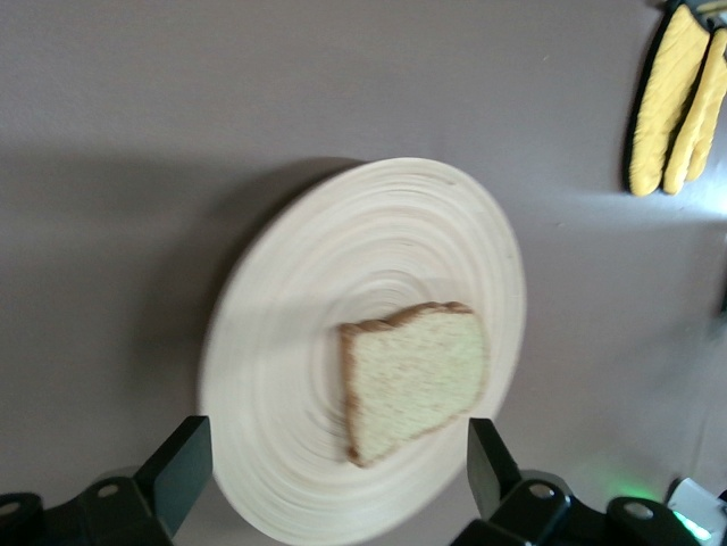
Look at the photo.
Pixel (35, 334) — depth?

approx. 0.227 m

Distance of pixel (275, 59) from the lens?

approx. 0.273 m

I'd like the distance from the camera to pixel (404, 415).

approx. 0.367 m

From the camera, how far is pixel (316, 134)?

approx. 0.302 m

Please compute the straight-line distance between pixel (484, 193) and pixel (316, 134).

approx. 0.141 m

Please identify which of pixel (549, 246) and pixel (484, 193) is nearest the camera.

pixel (484, 193)

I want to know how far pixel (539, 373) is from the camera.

approx. 0.550 m

